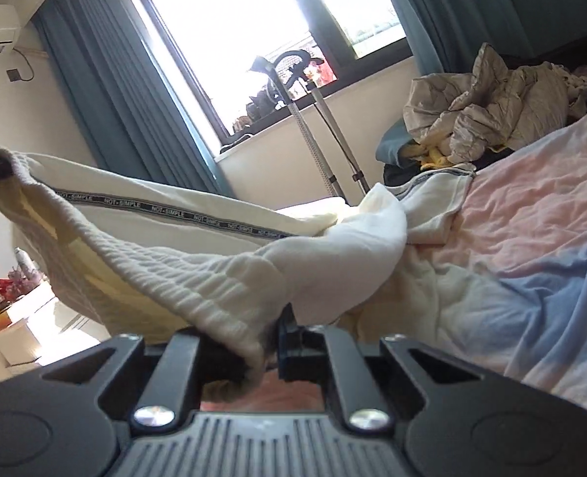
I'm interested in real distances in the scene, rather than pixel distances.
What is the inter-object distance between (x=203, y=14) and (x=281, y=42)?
514 millimetres

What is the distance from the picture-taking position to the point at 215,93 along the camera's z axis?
203.1 cm

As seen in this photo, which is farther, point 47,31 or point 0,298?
point 47,31

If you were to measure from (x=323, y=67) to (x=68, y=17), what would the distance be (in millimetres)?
1643

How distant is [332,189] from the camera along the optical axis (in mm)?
1673

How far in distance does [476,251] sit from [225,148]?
1.717 metres

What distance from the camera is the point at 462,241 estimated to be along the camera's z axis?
0.474 meters

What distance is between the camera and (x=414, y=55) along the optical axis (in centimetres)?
145.6

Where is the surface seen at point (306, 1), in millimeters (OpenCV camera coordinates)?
(93, -1231, 1621)

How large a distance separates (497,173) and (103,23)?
214.7 cm

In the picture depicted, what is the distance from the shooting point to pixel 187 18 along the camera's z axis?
6.011ft

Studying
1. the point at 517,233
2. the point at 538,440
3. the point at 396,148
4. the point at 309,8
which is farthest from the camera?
the point at 309,8

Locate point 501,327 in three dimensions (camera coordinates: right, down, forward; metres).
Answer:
(0.201, 0.085, 0.303)

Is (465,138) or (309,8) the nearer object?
(465,138)

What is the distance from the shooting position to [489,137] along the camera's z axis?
107.4 cm

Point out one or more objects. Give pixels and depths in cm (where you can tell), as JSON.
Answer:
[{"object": "crumpled beige quilt", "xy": [495, 101], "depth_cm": 108.3}, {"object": "cream-white knitted garment", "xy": [191, 253]}]

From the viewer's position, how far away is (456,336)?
0.328 metres

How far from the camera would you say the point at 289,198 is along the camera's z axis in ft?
6.340
